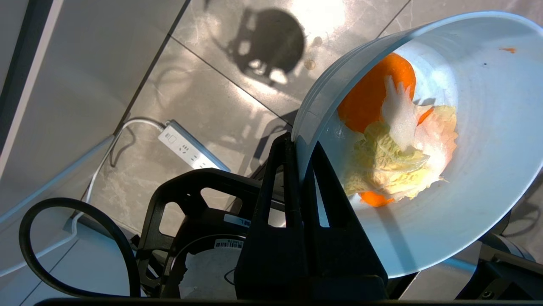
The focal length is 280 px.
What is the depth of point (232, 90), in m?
0.675
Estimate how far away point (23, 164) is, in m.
0.343
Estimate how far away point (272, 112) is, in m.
0.697
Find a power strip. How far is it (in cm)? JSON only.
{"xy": [178, 139], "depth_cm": 71.2}
